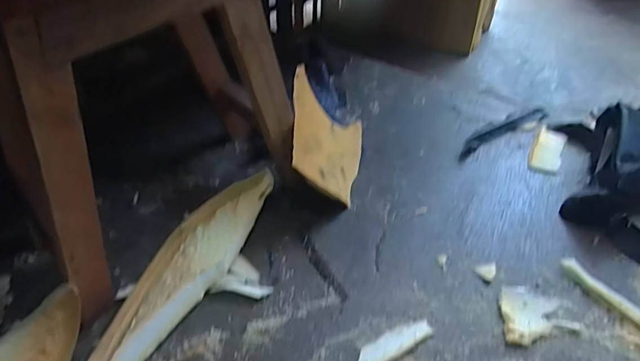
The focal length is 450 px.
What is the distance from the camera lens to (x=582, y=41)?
4.949 feet

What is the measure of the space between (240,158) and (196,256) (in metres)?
0.282

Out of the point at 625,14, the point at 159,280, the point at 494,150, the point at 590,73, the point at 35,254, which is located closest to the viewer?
the point at 159,280

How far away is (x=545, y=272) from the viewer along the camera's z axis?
0.707 m

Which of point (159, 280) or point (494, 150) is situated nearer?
point (159, 280)

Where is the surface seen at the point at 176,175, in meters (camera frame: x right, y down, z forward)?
(-0.282, -0.009, 0.886)

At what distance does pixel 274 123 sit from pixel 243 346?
13.48 inches

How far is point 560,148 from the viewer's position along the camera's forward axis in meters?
0.898

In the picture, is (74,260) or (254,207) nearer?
(74,260)

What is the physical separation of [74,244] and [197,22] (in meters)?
0.401

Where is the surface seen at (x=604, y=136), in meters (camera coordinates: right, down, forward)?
(0.521, -0.080, 0.824)

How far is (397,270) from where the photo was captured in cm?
72.3

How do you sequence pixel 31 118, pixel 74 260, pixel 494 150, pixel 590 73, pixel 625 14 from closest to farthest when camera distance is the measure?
pixel 31 118
pixel 74 260
pixel 494 150
pixel 590 73
pixel 625 14

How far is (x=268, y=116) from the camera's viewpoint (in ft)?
2.323

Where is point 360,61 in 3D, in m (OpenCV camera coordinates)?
(0.105, -0.311, 1.172)

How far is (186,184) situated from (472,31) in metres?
1.025

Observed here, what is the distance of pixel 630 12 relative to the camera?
1.646 meters

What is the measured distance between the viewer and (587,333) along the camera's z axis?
2.079 feet

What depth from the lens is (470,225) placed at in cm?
78.4

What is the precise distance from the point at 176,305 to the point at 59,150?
27.9 centimetres

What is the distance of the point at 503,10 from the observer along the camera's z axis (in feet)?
5.428

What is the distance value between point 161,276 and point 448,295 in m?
0.440

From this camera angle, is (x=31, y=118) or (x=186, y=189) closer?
(x=31, y=118)
